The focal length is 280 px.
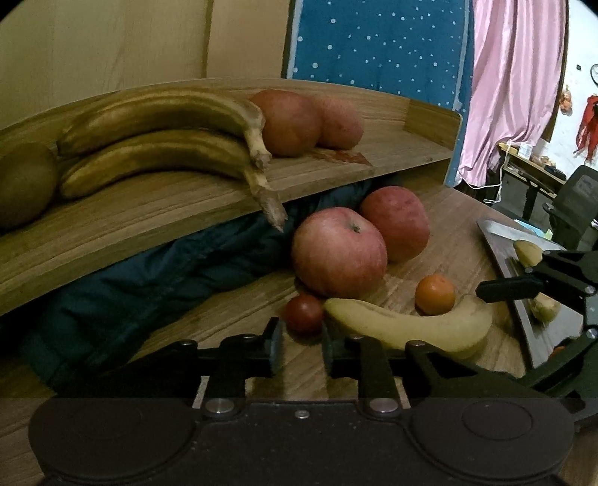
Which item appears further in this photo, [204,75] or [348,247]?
[204,75]

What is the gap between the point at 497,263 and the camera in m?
0.239

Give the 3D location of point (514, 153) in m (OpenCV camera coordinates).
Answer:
(1.536, -0.753, 1.470)

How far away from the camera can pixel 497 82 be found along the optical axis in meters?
1.386

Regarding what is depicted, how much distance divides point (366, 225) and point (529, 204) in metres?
1.631

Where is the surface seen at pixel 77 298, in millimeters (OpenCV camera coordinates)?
(-109, 20, 103)

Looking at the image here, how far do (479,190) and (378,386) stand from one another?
2.241 m

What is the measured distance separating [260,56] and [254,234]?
0.190 meters

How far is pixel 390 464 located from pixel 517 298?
193 millimetres

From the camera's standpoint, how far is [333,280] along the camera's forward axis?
173 millimetres

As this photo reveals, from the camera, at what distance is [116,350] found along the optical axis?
11.9 cm

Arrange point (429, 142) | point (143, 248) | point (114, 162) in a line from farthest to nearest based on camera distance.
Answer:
point (429, 142) → point (114, 162) → point (143, 248)

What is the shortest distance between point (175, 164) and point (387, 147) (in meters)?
0.253

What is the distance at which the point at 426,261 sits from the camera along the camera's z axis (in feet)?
0.820

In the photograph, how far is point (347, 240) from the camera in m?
0.174

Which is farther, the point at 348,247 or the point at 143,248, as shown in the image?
the point at 348,247

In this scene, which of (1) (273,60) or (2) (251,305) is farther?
(1) (273,60)

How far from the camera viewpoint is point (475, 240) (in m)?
0.298

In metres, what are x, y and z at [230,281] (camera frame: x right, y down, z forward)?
(-0.047, 0.016, 0.184)

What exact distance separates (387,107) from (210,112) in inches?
13.33

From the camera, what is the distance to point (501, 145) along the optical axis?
1.534 m

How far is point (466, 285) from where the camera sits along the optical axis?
22.7 cm

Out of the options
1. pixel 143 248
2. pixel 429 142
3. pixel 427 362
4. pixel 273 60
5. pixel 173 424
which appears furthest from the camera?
pixel 429 142
